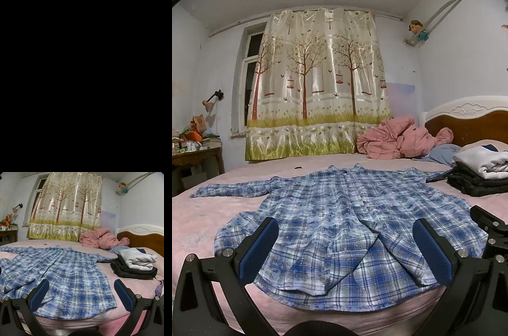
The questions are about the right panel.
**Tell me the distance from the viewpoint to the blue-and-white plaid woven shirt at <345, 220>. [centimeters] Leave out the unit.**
30.4

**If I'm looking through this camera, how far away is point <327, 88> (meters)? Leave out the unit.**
1.451

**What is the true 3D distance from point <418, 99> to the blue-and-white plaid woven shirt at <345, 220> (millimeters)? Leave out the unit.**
1889

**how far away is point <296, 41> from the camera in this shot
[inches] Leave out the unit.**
54.2

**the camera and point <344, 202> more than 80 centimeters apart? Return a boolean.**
false

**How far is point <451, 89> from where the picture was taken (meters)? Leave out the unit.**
1.136

